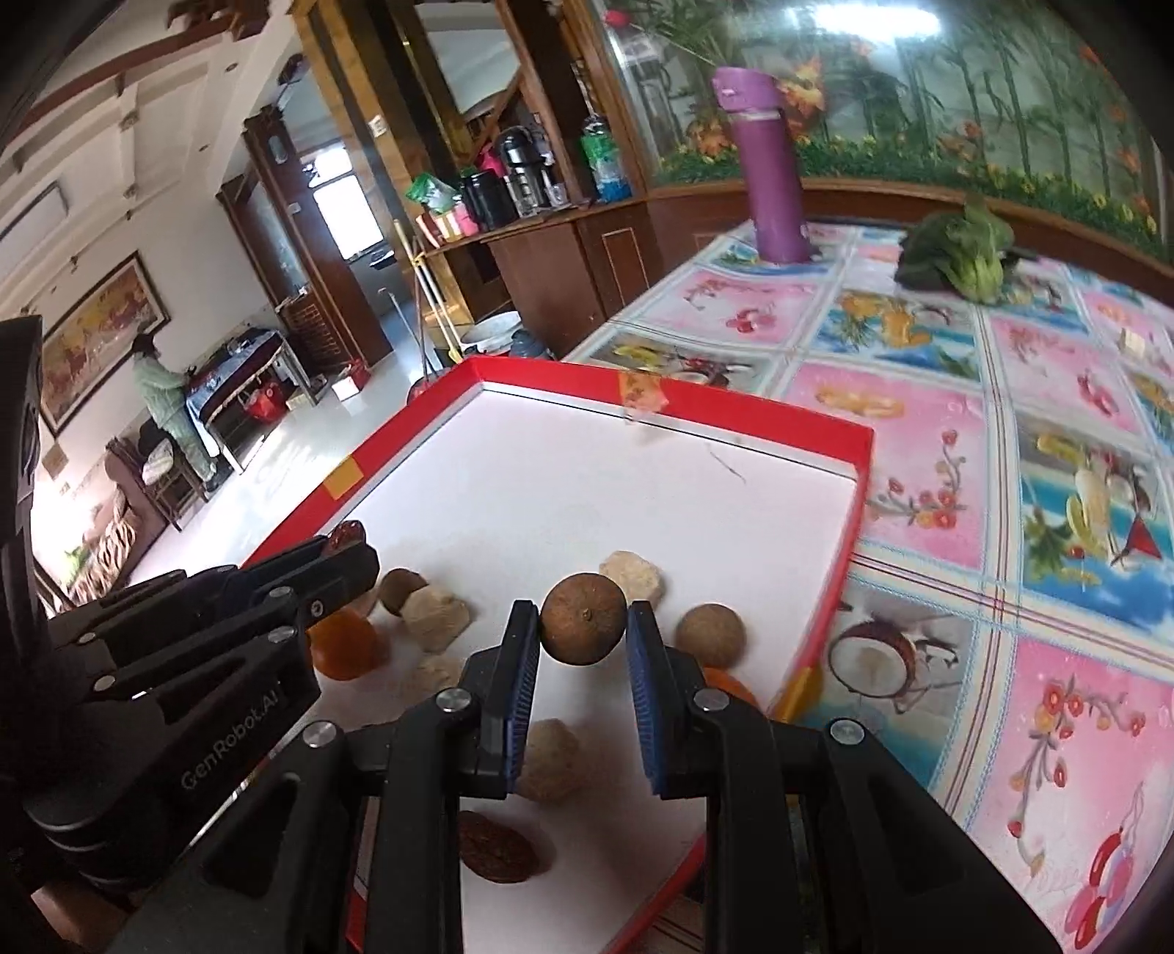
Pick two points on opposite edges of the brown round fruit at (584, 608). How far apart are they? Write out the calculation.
True size ≈ 2.5 cm
Endpoints: (584, 573), (584, 665)
Size in pixels = 665 - 573 = 92 px
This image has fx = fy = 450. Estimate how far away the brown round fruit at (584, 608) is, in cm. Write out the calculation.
Distance from the camera = focal length * true size / size in pixels = 450 * 2.5 / 92 = 12.2 cm
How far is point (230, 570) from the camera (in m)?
0.12
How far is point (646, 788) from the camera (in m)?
0.12
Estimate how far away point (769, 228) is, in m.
0.38
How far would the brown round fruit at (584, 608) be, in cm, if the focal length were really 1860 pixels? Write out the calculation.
Distance from the camera = focal length * true size / size in pixels = 1860 * 2.5 / 92 = 50.5 cm
